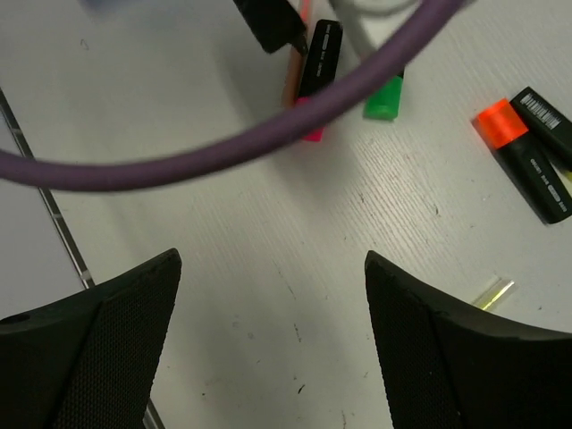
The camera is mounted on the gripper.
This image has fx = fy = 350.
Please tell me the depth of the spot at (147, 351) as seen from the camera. ~4.6 inches.
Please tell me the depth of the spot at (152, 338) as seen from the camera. ~4.7 inches.
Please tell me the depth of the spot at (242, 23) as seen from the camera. ~12.5 inches.
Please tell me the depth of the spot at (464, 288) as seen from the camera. ~11.1 inches.
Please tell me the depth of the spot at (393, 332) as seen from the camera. ~4.4 inches.
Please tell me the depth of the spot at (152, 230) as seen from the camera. ~12.4 inches.
